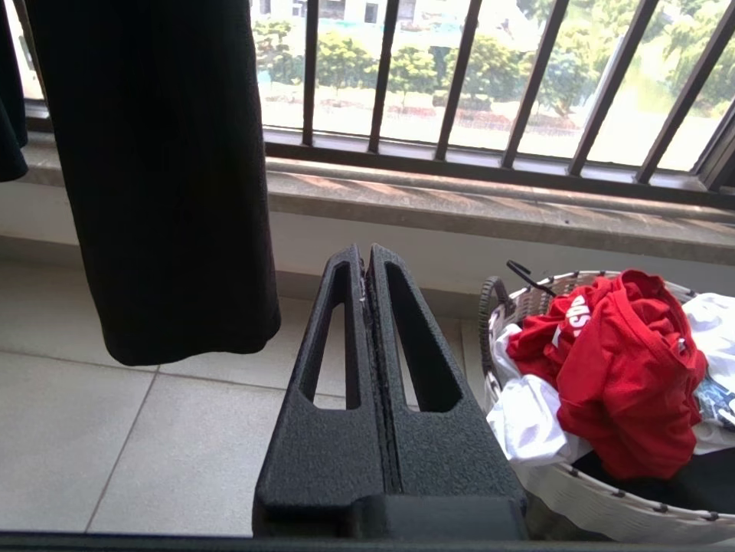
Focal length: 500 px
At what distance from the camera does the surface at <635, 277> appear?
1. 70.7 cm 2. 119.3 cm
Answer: 1.
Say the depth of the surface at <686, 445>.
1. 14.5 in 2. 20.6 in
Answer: 2.
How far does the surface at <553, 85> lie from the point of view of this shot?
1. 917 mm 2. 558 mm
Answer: 1.
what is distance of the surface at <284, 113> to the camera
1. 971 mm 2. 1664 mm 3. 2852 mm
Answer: 1.
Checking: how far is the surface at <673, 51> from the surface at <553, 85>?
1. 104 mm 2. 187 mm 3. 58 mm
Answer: 2.
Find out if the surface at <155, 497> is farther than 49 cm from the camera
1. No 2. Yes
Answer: 2.
